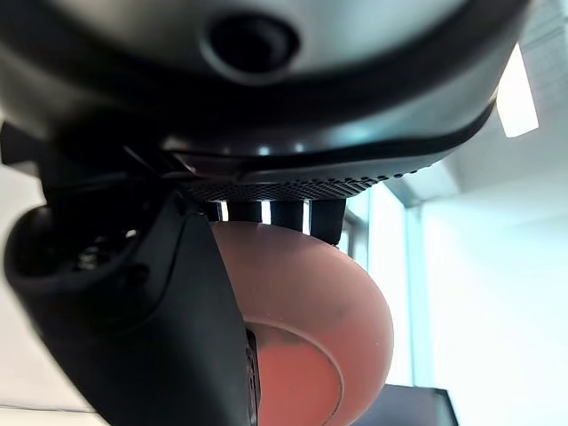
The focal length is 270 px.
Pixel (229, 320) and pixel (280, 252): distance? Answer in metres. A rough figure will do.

0.05 metres

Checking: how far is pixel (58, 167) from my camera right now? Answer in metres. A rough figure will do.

0.05 metres

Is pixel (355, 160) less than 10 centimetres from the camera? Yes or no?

Yes

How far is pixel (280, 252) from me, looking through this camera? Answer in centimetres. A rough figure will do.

12 centimetres

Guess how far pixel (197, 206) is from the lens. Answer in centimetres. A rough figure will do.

6 centimetres

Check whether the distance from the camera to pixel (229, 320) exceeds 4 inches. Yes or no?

No

